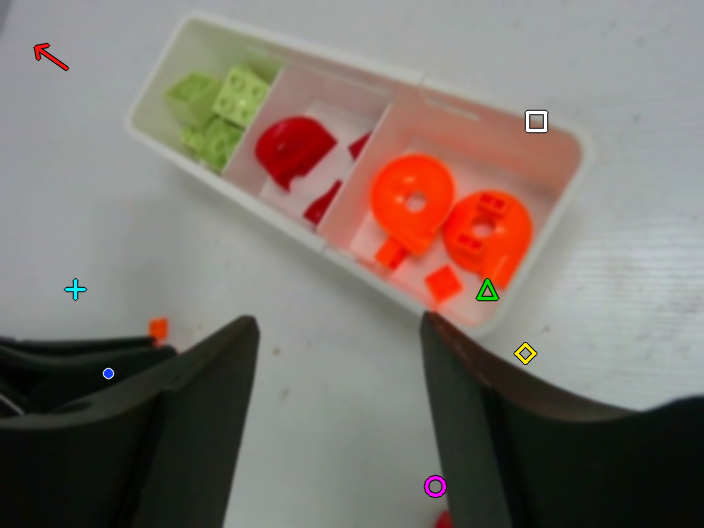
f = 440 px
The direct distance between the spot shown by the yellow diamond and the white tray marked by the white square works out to 4.4 in.
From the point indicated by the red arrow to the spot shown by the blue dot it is 19.5 in.
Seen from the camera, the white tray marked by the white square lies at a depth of 7.1 in.
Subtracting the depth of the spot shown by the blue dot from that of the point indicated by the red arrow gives 10.9 in.
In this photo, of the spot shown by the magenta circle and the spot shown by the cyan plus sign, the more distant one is the spot shown by the cyan plus sign.
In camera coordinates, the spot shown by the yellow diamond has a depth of 8.6 in.
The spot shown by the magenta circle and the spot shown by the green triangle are 4.2 in apart.
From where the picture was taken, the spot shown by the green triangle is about 9.1 in away.
